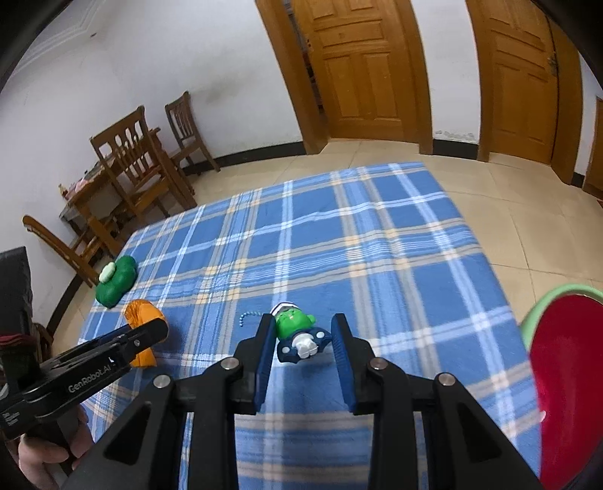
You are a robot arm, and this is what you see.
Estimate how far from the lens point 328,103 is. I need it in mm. It's about 1605 mm away.
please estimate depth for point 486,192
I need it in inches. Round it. 38 in, roughly.
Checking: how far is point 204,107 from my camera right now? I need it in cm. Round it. Point 204,107 sits about 162 cm away.
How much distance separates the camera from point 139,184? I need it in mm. 1087 mm or so.
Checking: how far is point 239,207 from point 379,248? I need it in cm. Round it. Best guess: 21 cm.
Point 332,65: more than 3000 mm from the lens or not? no
